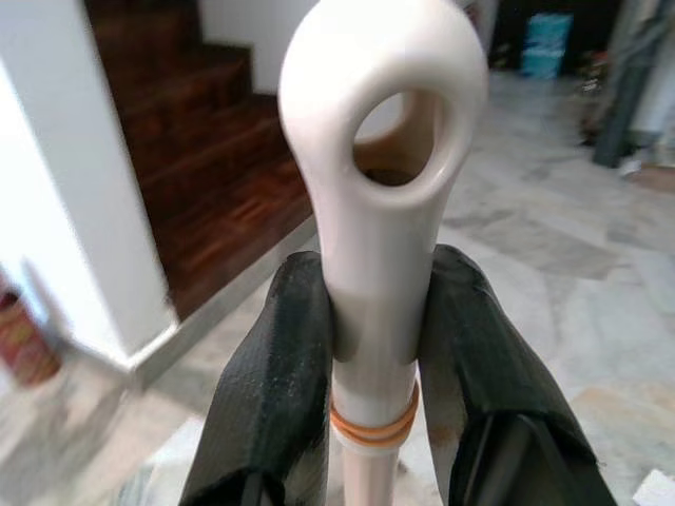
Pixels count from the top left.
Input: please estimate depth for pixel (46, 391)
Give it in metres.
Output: Approximately 0.993 m
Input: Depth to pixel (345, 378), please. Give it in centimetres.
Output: Approximately 9.4 cm
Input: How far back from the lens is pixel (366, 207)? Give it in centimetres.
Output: Approximately 6.5 cm
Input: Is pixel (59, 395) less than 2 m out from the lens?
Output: Yes
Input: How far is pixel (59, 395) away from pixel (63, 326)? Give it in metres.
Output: Approximately 0.157 m
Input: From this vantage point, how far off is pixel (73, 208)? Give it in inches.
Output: Approximately 29.2 in
